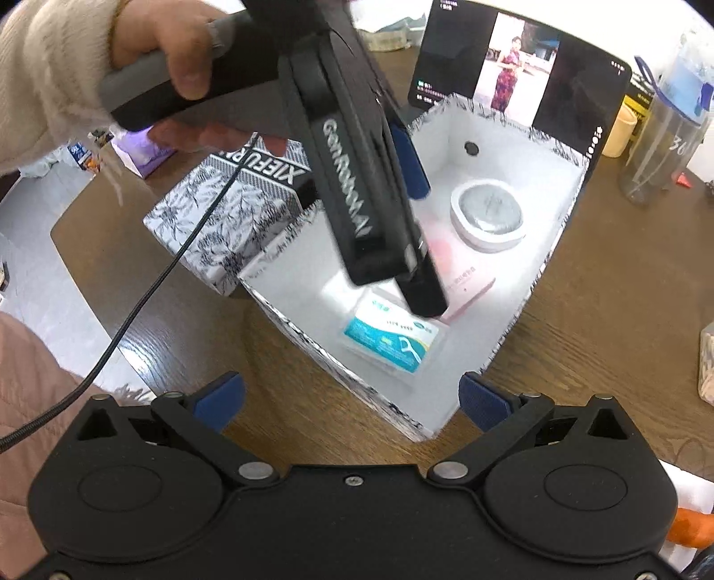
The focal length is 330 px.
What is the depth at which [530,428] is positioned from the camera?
0.067 m

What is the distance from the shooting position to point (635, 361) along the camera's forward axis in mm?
246

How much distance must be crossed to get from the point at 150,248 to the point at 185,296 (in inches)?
4.24

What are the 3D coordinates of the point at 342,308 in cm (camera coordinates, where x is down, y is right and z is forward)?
(1.3, -0.8, 30.0)

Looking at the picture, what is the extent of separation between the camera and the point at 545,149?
263 millimetres

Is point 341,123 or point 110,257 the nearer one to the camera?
point 341,123

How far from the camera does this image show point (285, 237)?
22.6 centimetres

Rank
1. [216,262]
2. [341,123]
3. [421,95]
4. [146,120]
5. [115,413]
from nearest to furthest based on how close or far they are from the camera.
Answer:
[115,413], [341,123], [146,120], [216,262], [421,95]

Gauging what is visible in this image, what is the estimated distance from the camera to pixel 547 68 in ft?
0.969

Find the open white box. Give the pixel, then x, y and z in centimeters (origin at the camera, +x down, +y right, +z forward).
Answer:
(532, 249), at (-4.6, 18.6, 30.9)

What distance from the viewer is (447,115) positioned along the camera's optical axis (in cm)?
30.2

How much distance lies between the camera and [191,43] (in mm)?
95

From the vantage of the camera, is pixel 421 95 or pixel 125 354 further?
pixel 421 95

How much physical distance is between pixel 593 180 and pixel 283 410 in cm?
47.8

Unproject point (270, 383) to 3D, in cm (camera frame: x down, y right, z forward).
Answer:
(7.7, -7.1, 28.2)

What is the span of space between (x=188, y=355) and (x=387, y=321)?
0.643 feet

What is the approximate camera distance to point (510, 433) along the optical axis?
6.6 centimetres

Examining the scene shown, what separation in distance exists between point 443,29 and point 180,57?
16.50 inches
